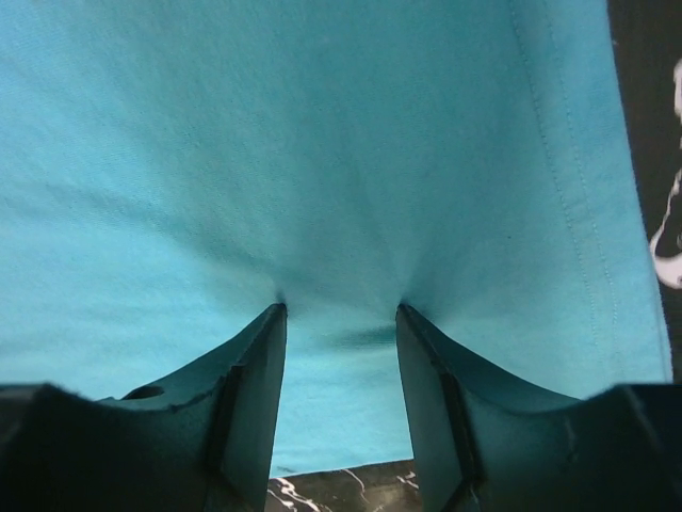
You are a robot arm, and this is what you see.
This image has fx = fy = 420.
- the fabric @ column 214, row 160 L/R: Left.
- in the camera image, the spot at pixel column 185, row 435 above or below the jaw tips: Below.
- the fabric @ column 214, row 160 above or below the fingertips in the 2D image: Above.
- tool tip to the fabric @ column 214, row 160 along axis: 17 millimetres.
